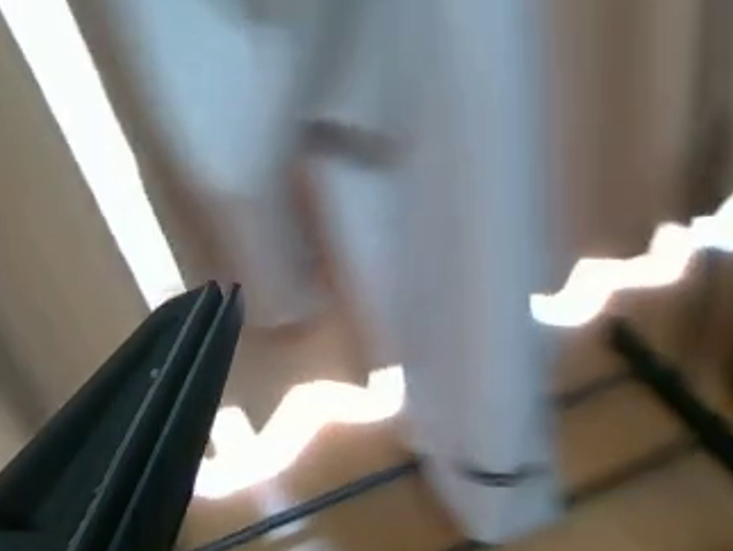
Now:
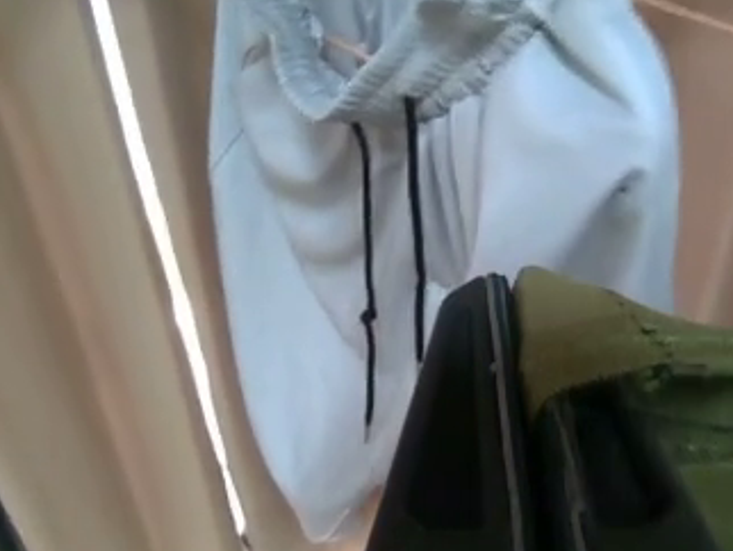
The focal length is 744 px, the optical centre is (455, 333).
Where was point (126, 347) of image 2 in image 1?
[21, 157]
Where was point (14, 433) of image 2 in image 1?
out of view
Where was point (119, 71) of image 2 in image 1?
out of view
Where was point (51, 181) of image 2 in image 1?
out of view
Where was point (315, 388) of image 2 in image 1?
[224, 68]
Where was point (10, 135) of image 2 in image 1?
out of view
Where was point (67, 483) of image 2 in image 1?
out of view
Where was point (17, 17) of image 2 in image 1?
out of view
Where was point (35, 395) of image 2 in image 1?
out of view
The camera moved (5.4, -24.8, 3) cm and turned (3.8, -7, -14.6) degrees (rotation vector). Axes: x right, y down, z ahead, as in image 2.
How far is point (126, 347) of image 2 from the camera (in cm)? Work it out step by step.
Same point in image 1: (21, 157)
Lens distortion: small
With the camera's turn undone = (21, 157) rotated by (-3.8, 7, 14.6) degrees = (187, 132)
Parallax in y = 132 - 347 = -215 px
Pixels from centre = 132 - 333 = -201 px
Depth = (focal length * move down - pixels from centre * move ahead) / parallax = (744 * (-24.8) - (-201) * 3) / (-215) = (-18451.2 - (-603)) / (-215) = -17848.2 / (-215) = 83.0 cm
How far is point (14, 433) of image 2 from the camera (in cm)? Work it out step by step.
Same point in image 1: out of view, so can't triangulate
Depth ~ 84.1 cm
